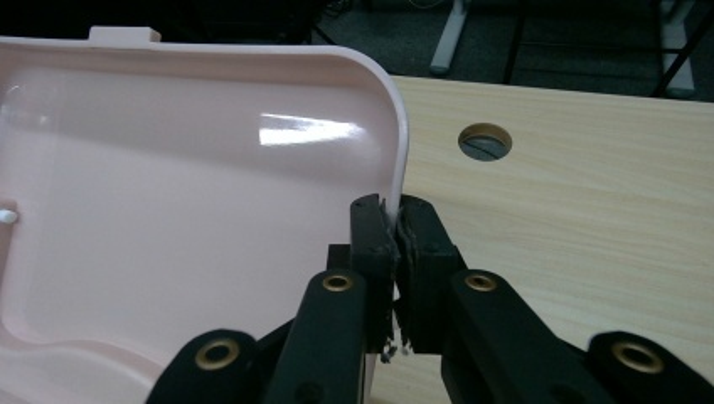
- farther from camera (the point at (x=436, y=187) vs the point at (x=191, y=229)): the point at (x=436, y=187)
- depth of the point at (x=539, y=71): 51.7 in
- camera range to the point at (x=356, y=349): 2.2 in
